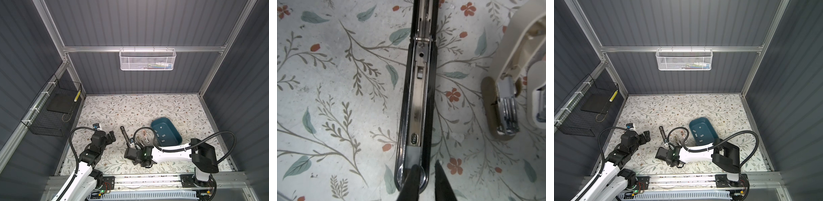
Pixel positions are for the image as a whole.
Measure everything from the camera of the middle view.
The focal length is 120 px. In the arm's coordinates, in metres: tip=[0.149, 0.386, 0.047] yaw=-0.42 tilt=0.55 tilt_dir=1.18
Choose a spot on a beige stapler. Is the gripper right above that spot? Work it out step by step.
Beige stapler: at (501, 102)
Going straight down, the gripper lands at: (426, 164)
Gap right in the picture ≈ 0.073 m
Gap up in the picture ≈ 0.053 m
Picture right, in the arm's axes = (cos(yaw), sin(yaw)) = (cos(-0.42), sin(-0.42)) = (0.913, -0.408)
Picture up, in the arm's axes = (-sin(yaw), cos(yaw)) = (0.408, 0.913)
Move = gap right × picture right + gap up × picture up = 0.073 × (0.913, -0.408) + 0.053 × (0.408, 0.913) = (0.088, 0.019) m
Goal = tip + move = (0.149, 0.386) + (0.088, 0.019) = (0.237, 0.405) m
Distance to move = √(0.088² + 0.019²) = 0.090 m
Lined up (within 0.02 m)? 0.090 ≥ 0.02, so no
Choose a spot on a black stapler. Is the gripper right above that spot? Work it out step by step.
Black stapler: at (419, 92)
Going straight down, the gripper lands at: (426, 164)
Gap right in the picture ≈ -0.005 m
Gap up in the picture ≈ 0.061 m
Picture right, in the arm's axes = (cos(yaw), sin(yaw)) = (cos(-0.42), sin(-0.42)) = (0.913, -0.408)
Picture up, in the arm's axes = (-sin(yaw), cos(yaw)) = (0.408, 0.913)
Move = gap right × picture right + gap up × picture up = -0.005 × (0.913, -0.408) + 0.061 × (0.408, 0.913) = (0.020, 0.058) m
Goal = tip + move = (0.149, 0.386) + (0.020, 0.058) = (0.169, 0.444) m
Distance to move = √(0.020² + 0.058²) = 0.061 m
Lined up (within 0.02 m)? 0.061 ≥ 0.02, so no
